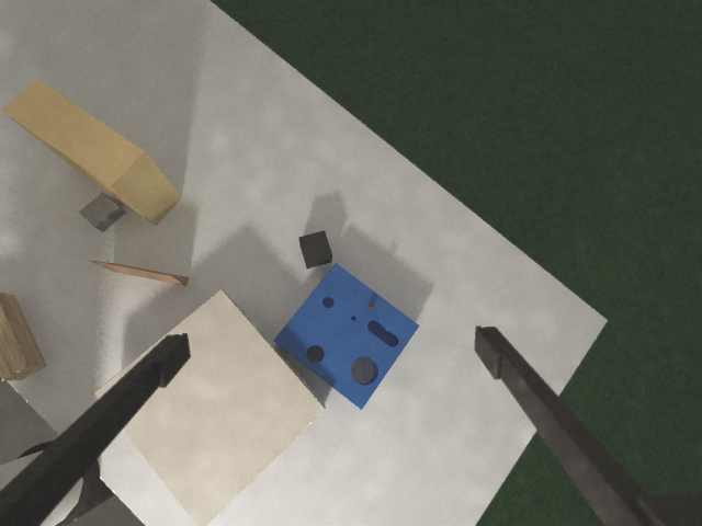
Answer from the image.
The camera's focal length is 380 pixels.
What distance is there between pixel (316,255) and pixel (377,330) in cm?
about 12.0 cm
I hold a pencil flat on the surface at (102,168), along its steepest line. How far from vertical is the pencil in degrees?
about 90 deg
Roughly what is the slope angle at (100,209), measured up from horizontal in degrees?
about 0 deg
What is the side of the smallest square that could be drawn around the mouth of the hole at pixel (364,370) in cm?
about 3.2 cm
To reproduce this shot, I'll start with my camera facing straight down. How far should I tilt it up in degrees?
about 16 deg
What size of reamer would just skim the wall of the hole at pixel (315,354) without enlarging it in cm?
about 2.1 cm
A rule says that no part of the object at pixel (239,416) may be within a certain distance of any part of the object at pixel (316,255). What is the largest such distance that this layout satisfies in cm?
about 9.5 cm
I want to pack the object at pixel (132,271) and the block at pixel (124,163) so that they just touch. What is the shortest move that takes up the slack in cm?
about 5.8 cm
